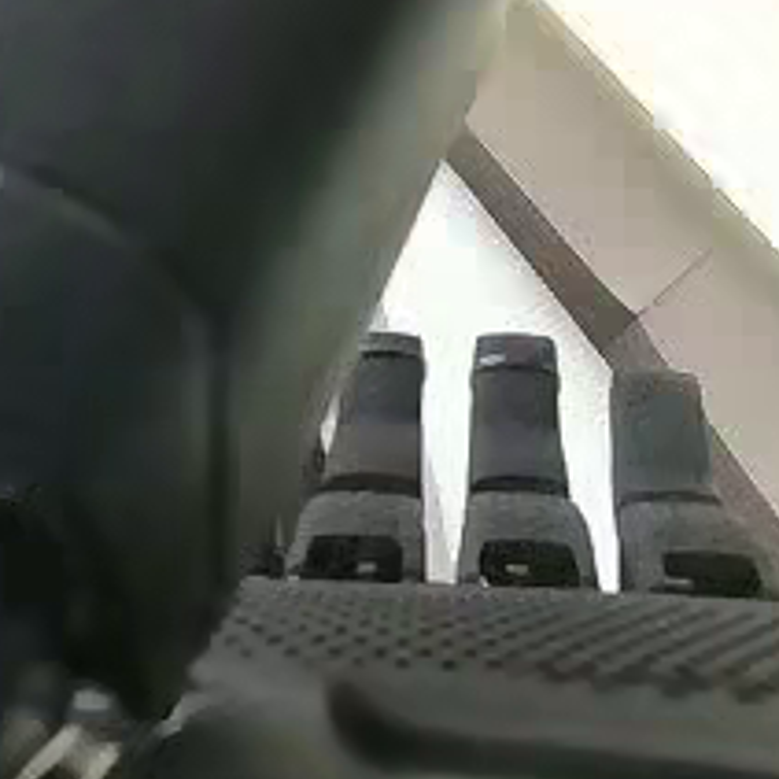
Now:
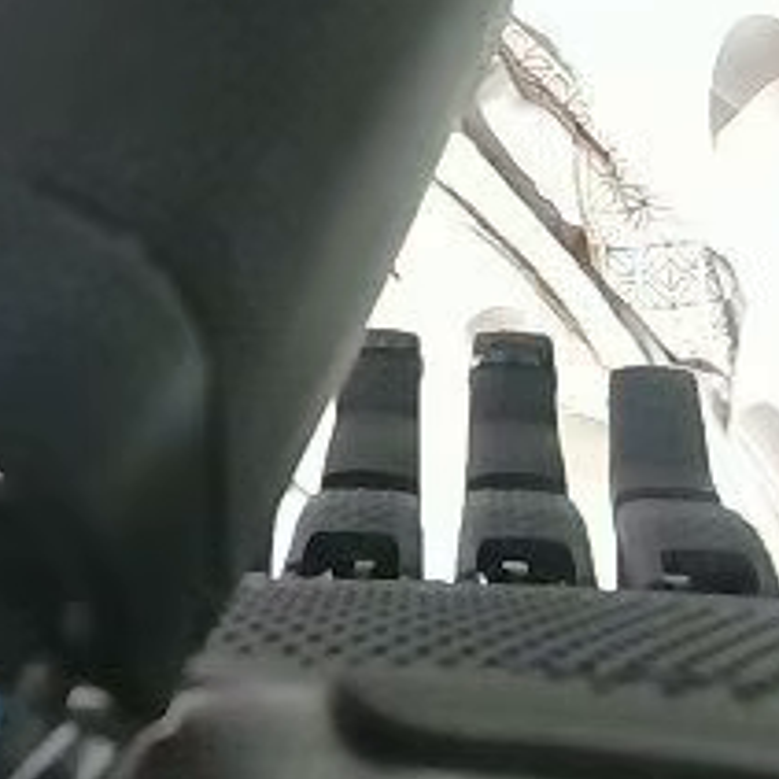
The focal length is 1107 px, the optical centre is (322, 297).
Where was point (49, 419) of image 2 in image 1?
on the gripper
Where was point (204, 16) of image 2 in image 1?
on the gripper
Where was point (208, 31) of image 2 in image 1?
on the gripper
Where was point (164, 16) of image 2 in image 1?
on the gripper
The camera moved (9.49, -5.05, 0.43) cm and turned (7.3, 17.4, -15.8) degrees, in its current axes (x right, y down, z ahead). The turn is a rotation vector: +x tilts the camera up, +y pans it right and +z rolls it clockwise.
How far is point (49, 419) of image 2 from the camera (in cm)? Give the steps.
Same point in image 1: it moves with the camera, so can't triangulate
Estimated depth ≈ 5.0 cm
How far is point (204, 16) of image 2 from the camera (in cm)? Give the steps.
Same point in image 1: it moves with the camera, so can't triangulate
Estimated depth ≈ 5.8 cm
